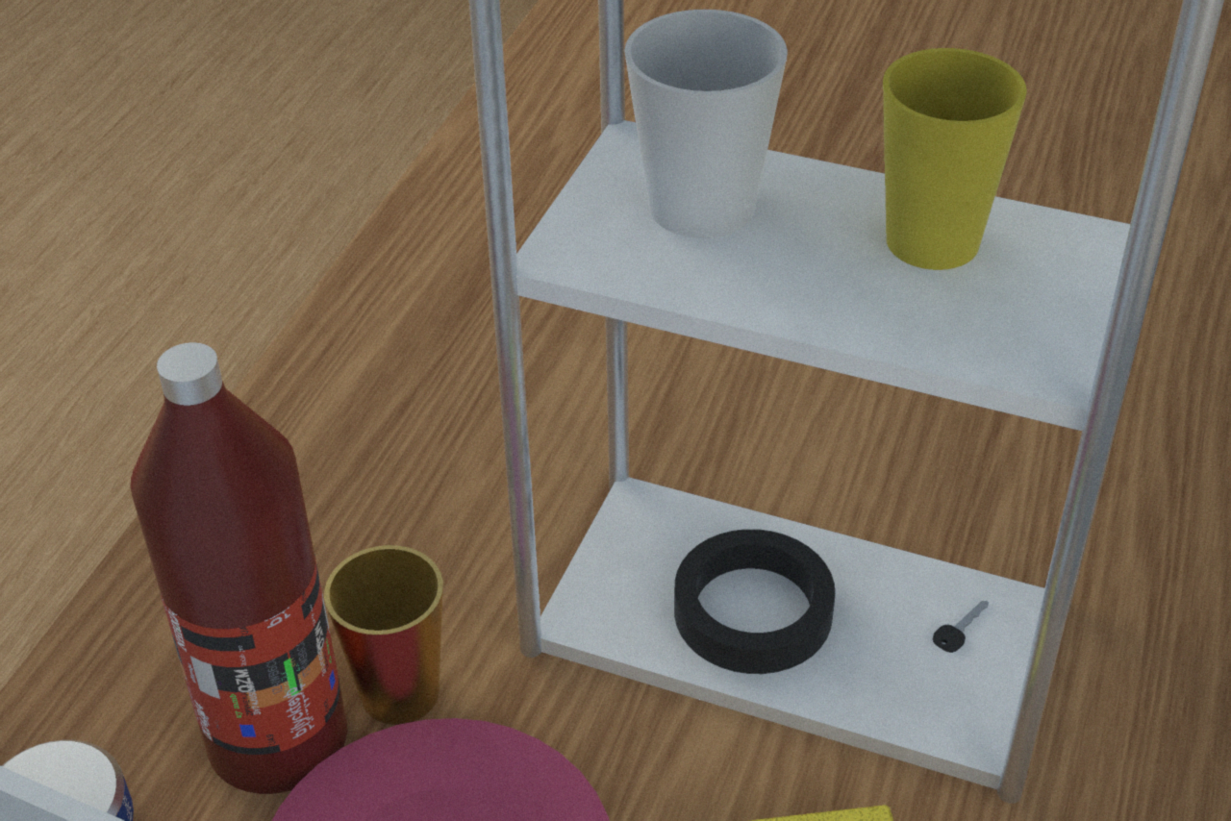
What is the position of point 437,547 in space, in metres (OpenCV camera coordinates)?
(-0.124, 0.095, 1.196)

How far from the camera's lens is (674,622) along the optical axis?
3.693ft

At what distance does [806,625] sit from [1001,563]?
17.1 centimetres

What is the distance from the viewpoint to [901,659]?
3.611 feet

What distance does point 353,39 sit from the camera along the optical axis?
322.2 centimetres

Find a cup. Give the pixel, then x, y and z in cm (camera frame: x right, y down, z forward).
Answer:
(704, 129), at (4.5, -14.4, 87.7)

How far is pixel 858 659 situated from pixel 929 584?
8.4 cm

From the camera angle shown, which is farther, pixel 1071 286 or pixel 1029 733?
pixel 1029 733

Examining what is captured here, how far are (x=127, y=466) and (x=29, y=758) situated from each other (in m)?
1.405

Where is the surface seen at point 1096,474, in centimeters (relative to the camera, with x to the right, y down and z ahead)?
(23.7, 3.2, 84.7)

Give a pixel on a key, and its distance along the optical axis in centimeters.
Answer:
(957, 631), 111.3 centimeters

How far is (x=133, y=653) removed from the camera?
1.130m

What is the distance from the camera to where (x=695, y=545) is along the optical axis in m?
1.176

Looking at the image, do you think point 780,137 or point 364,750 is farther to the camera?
point 780,137

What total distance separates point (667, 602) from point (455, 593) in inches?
5.73

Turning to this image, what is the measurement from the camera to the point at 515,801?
1.034 metres

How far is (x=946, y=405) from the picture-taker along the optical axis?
4.255 ft

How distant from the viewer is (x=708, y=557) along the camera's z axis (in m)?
1.135
